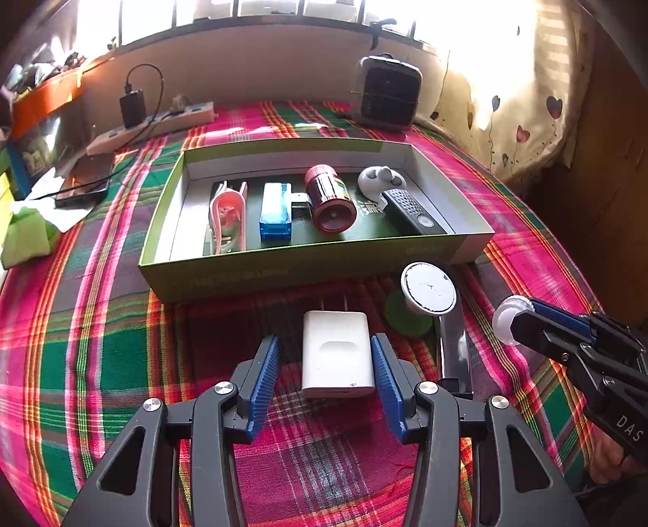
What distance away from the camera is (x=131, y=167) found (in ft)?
0.769

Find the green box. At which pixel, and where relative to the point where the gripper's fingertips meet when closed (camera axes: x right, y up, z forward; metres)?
(259, 272), offset (-0.033, 0.036, -0.002)

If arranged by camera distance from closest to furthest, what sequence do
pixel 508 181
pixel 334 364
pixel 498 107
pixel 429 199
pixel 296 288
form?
pixel 334 364 → pixel 296 288 → pixel 429 199 → pixel 498 107 → pixel 508 181

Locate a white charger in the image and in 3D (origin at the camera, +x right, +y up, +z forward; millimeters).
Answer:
[338, 357], at (7, -37, 107)

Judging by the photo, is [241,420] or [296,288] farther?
[296,288]

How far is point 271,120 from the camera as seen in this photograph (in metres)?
0.350

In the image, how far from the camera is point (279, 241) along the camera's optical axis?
0.171 metres

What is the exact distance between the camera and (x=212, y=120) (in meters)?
0.338

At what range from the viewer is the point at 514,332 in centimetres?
10.7

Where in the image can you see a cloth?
(101,345)

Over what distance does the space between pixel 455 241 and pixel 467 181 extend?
21.6cm

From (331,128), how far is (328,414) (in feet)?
1.215

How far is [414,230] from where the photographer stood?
17.1cm

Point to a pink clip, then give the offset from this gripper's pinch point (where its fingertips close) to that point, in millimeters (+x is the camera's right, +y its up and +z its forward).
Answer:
[229,215], offset (-58, 72, 13)

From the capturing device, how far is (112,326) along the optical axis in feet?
0.376

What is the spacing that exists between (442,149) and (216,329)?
45.1cm

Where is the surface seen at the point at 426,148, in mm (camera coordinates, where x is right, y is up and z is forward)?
(171, 210, 352)

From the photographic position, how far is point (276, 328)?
134mm

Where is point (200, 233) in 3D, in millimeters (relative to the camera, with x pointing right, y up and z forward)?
(-91, 31, 168)

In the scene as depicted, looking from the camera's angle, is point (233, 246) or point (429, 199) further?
point (429, 199)

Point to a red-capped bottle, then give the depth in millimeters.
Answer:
(330,199), 158 millimeters

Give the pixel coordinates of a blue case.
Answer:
(276, 213)

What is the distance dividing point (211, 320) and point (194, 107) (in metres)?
0.422
